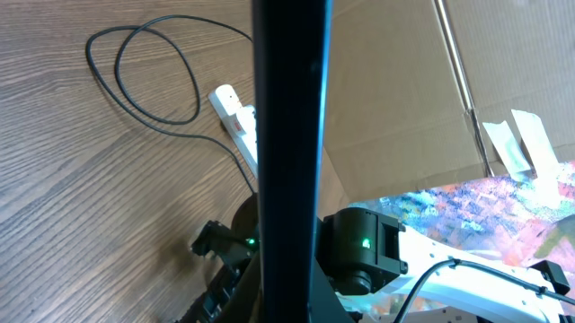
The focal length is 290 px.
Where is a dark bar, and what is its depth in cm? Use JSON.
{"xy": [290, 22], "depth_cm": 4.2}
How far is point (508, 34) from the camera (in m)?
0.697
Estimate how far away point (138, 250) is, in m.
0.385
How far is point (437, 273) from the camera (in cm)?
29.5
